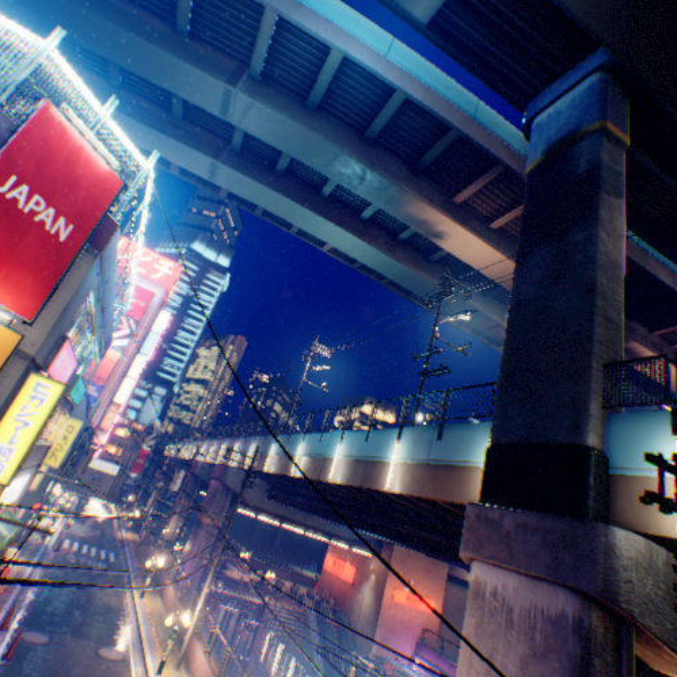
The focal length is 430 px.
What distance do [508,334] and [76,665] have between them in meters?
20.7

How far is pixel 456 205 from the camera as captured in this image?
2311 centimetres

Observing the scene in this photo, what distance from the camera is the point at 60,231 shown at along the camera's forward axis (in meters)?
9.81

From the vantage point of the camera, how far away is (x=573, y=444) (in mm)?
10687

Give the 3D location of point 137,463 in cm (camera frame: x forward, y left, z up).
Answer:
(7703, 3542, -2157)

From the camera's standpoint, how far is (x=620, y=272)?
42.2 ft

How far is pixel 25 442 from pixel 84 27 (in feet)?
60.2

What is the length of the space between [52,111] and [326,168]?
14294 mm

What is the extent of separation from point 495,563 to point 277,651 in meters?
32.8

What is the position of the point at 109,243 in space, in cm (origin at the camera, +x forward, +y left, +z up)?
(1132, 622, 260)

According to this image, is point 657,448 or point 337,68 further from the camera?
point 337,68

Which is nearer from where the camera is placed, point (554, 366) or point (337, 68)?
point (554, 366)

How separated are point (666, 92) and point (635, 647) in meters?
17.0

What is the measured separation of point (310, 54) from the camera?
18055 mm

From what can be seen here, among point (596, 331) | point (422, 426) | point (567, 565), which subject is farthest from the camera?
point (422, 426)

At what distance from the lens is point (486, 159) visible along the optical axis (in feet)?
67.4

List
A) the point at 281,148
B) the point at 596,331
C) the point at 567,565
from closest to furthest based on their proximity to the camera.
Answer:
the point at 567,565, the point at 596,331, the point at 281,148

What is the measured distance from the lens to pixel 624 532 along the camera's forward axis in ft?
30.6

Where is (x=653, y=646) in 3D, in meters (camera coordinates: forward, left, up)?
(9.56, -6.29, -6.12)

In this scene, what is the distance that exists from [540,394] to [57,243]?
12.8 m

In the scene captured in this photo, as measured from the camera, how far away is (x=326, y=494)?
28.6 m

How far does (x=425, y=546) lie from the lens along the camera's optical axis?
19.5m

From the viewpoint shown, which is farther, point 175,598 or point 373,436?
point 175,598
